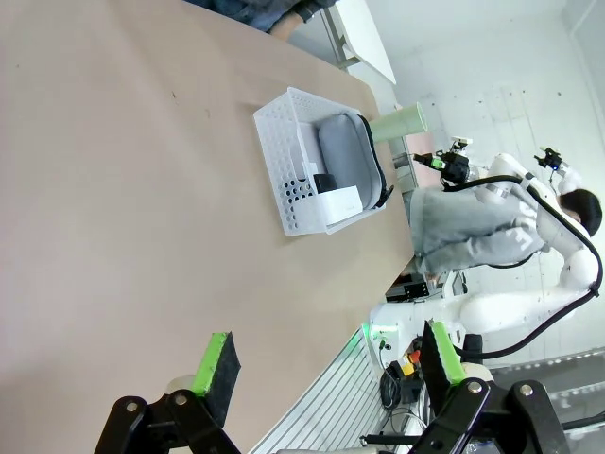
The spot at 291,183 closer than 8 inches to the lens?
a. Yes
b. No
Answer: b
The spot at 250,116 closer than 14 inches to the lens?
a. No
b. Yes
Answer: a
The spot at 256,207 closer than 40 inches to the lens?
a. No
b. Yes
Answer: b
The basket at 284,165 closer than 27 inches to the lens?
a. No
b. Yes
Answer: b
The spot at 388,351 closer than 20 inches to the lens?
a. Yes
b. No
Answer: b
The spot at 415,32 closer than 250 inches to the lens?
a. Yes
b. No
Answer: a
